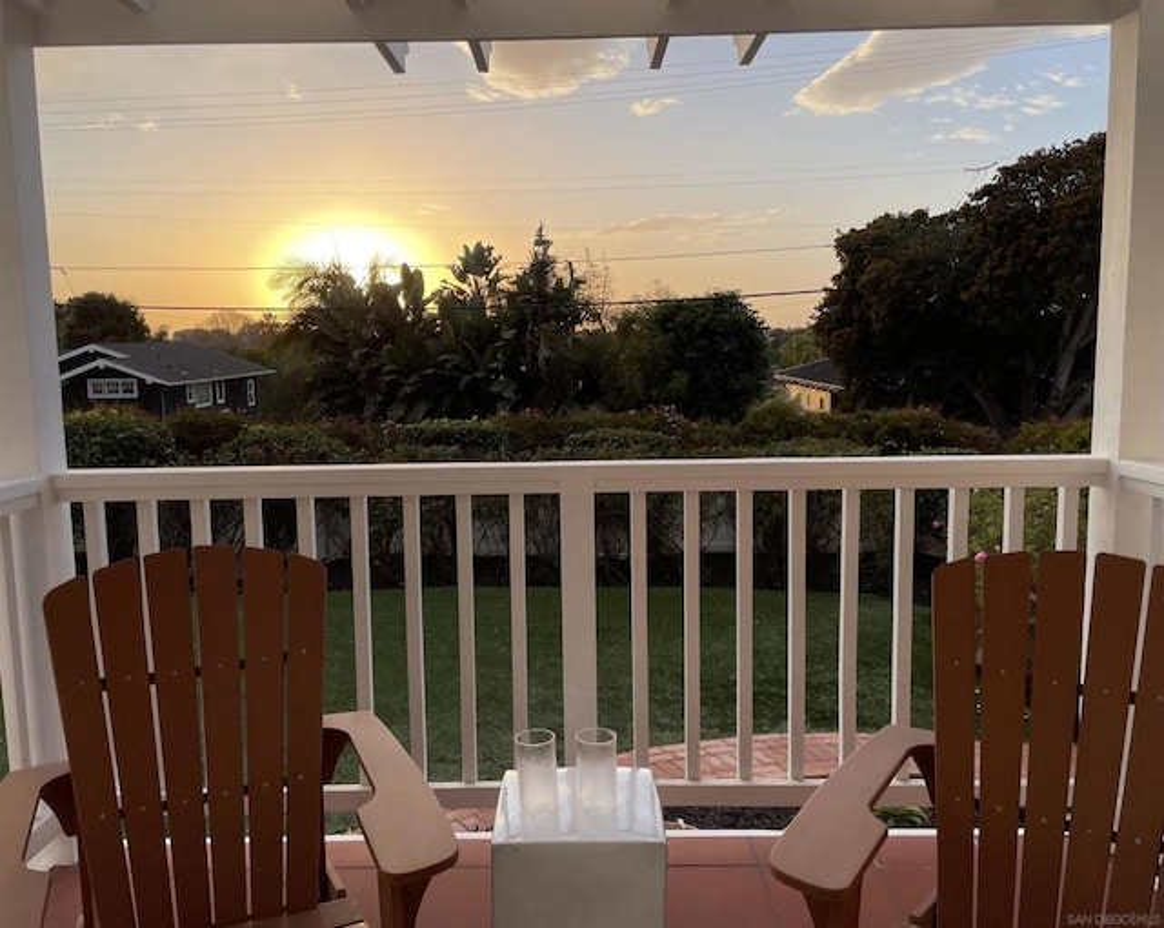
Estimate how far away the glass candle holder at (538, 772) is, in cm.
180.1
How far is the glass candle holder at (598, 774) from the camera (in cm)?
179.5
